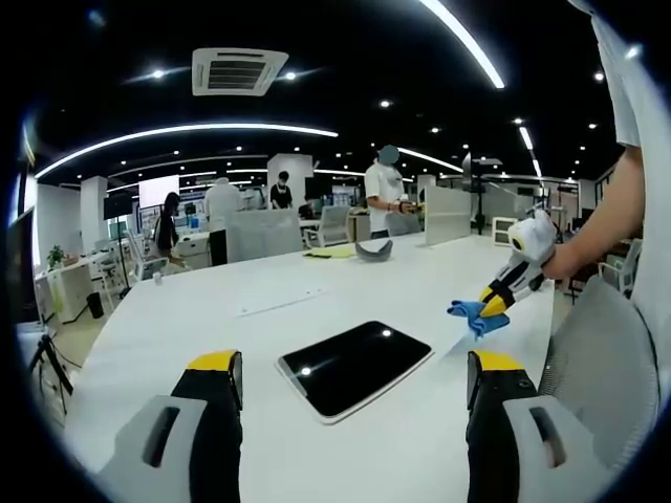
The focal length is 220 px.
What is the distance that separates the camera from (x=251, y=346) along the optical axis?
38.2cm

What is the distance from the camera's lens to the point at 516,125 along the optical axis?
113.86 inches

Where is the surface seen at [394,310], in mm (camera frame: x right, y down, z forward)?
(110, 134, 525)

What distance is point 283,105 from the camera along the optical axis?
3071 millimetres

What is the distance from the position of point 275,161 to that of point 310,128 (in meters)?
1.777

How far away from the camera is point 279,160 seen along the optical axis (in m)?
5.272

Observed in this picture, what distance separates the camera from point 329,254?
3.754 ft

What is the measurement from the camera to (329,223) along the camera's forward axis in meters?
2.882

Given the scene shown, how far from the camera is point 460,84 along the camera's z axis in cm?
223.1

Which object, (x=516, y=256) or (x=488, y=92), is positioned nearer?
(x=516, y=256)

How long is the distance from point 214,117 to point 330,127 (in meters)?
2.424

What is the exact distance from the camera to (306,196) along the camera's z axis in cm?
436.6

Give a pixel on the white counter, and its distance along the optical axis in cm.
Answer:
[315,283], 73.5 cm

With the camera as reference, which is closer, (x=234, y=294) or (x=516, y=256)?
(x=516, y=256)

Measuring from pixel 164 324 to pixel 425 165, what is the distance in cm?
596.0

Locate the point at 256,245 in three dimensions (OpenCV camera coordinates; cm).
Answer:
(-52.6, -5.6, 118.1)

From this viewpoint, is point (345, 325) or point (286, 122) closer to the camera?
point (345, 325)

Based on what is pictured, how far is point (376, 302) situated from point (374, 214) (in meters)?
1.342
